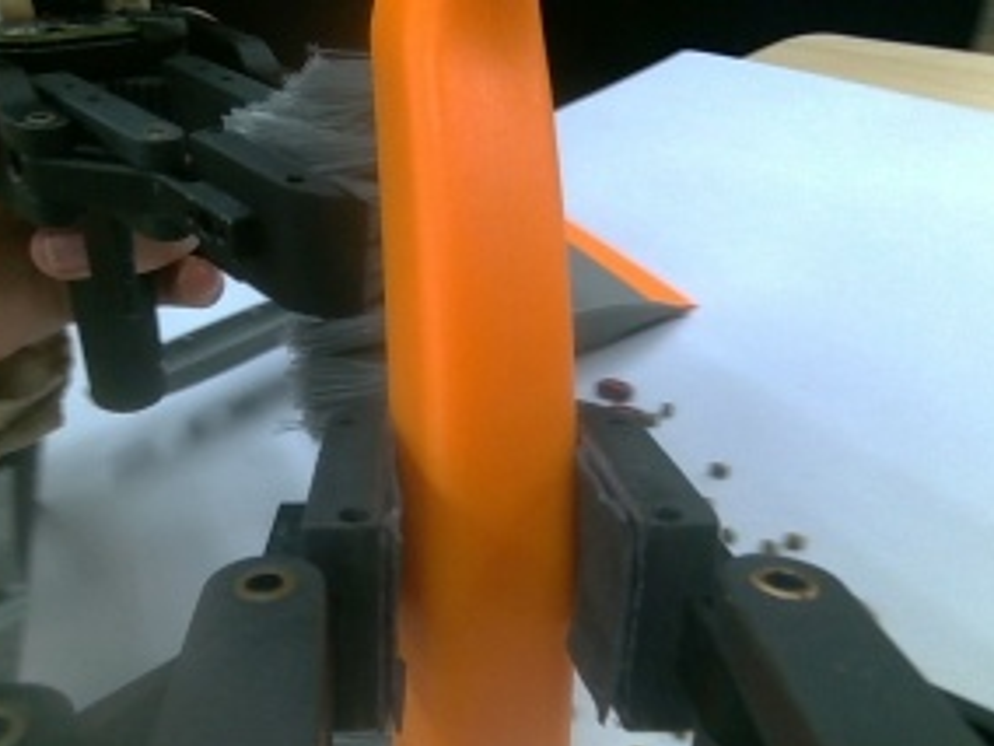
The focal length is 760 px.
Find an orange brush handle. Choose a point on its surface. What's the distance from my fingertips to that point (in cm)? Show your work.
Where the fingertips would meet: at (468, 463), depth ≈ 11.2 cm
Orange brush handle: at (463, 103), depth ≈ 8.5 cm
Forward = object depth − fingertip depth = 8.5 − 11.2 = -2.7 cm
Right of the fingertips ≈ -0.3 cm
Down from the fingertips ≈ -4.2 cm
Distance = √(forward² + right² + down²) = √((-2.7)² + (-0.3)² + (-4.2)²) = 5.0 cm
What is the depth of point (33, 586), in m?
0.310
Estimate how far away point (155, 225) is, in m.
0.146
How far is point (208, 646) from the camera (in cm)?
6.1
